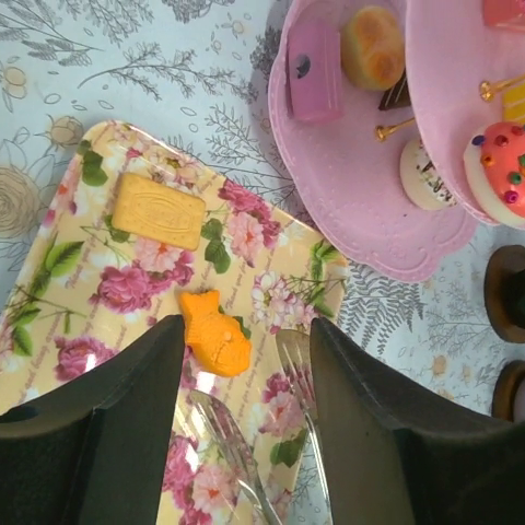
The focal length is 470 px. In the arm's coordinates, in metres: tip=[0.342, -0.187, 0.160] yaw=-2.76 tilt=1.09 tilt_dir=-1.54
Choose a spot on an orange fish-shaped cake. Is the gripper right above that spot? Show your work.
Orange fish-shaped cake: pixel (216, 338)
Where the gripper would land: (109, 323)
Gap right in the image: about 0.061 m
Gap up in the image: about -0.008 m
Image right, in the arm's axes = (cos(yaw), sin(yaw)) = (cos(-2.76), sin(-2.76)) = (-0.928, -0.372)
Image up, in the arm's axes = (-sin(yaw), cos(yaw)) = (0.372, -0.928)
Move = gap right * image right + gap up * image up = 0.061 * (-0.928, -0.372) + (-0.008) * (0.372, -0.928) = (-0.060, -0.015) m
Goal = tip + move = (0.342, -0.187) + (-0.060, -0.015) = (0.282, -0.202) m
Length of the move = sqrt((-0.060)^2 + (-0.015)^2) = 0.062 m
Lined up (within 0.02 m)? 0.062 >= 0.02, so no
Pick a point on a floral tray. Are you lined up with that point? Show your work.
Floral tray: pixel (103, 278)
Where the gripper would land: (109, 323)
Gap right in the image: about -0.003 m
Gap up in the image: about 0.026 m
Image right, in the arm's axes = (cos(yaw), sin(yaw)) = (cos(-2.76), sin(-2.76)) = (-0.928, -0.372)
Image up, in the arm's axes = (-sin(yaw), cos(yaw)) = (0.372, -0.928)
Move = gap right * image right + gap up * image up = -0.003 * (-0.928, -0.372) + 0.026 * (0.372, -0.928) = (0.012, -0.023) m
Goal = tip + move = (0.342, -0.187) + (0.012, -0.023) = (0.354, -0.210) m
Length of the move = sqrt(0.012^2 + (-0.023)^2) = 0.026 m
Lined up (within 0.02 m)? 0.026 >= 0.02, so no
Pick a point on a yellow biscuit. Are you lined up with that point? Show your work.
Yellow biscuit: pixel (158, 212)
Where the gripper would land: (109, 323)
Gap right in the image: about 0.025 m
Gap up in the image: about 0.068 m
Image right, in the arm's axes = (cos(yaw), sin(yaw)) = (cos(-2.76), sin(-2.76)) = (-0.928, -0.372)
Image up, in the arm's axes = (-sin(yaw), cos(yaw)) = (0.372, -0.928)
Move = gap right * image right + gap up * image up = 0.025 * (-0.928, -0.372) + 0.068 * (0.372, -0.928) = (0.002, -0.072) m
Goal = tip + move = (0.342, -0.187) + (0.002, -0.072) = (0.344, -0.259) m
Length of the move = sqrt(0.002^2 + (-0.072)^2) = 0.072 m
Lined up (within 0.02 m)? 0.072 >= 0.02, so no
